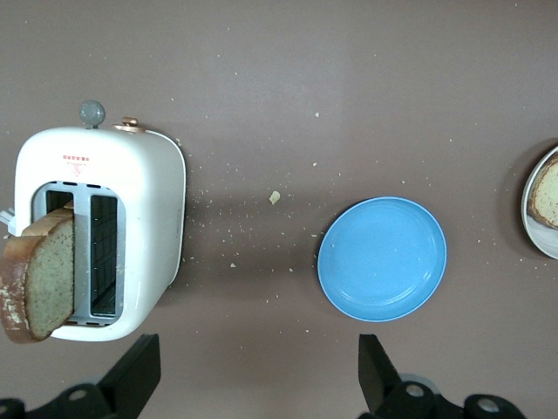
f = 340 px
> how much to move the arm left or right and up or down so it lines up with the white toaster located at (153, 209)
12.2 centimeters to the left / 5.0 centimeters up
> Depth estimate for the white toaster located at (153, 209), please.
34.6 centimeters
